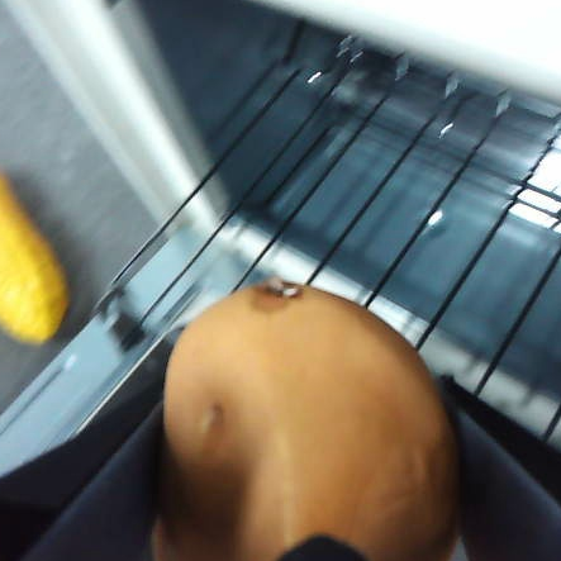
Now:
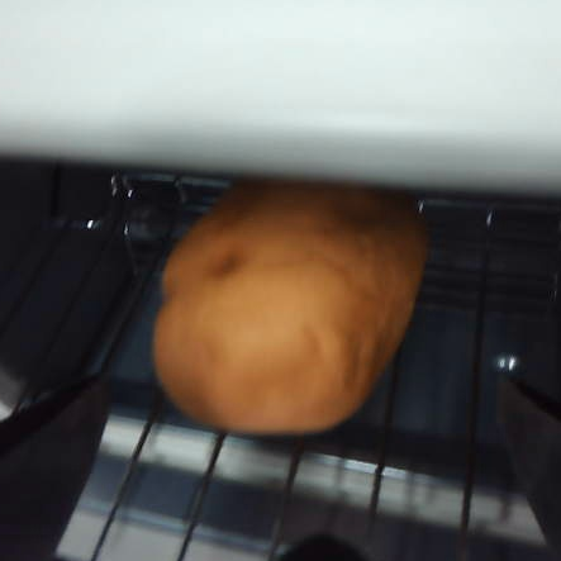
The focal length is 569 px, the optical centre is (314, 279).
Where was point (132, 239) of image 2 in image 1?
[338, 100]
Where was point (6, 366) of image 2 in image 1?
[223, 184]
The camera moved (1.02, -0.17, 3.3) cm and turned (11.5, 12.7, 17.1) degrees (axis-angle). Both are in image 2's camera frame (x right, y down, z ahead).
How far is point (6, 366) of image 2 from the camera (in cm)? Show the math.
In image 1: (223, 184)
Lens distortion: small
Corrected for the turn = (223, 184) rotated by (-11.5, -12.7, -17.1) degrees = (81, 348)
Disparity in x = 81 − 6 = 75 px
Pixels from centre = 81 − 314 = -233 px
Depth = (focal length × move right − pixels from centre × move ahead) ÷ disparity = (569 × 1.02 − (-233) × 3.3) ÷ 75 = (580.38 − (-768.9)) ÷ 75 = 1349.28 ÷ 75 = 18.0 cm
